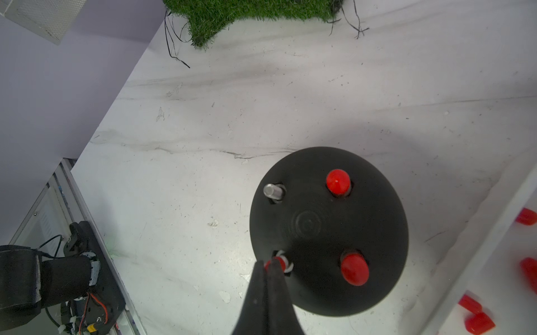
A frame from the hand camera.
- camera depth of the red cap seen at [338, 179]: 0.098 m
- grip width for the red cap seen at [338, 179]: 0.012 m
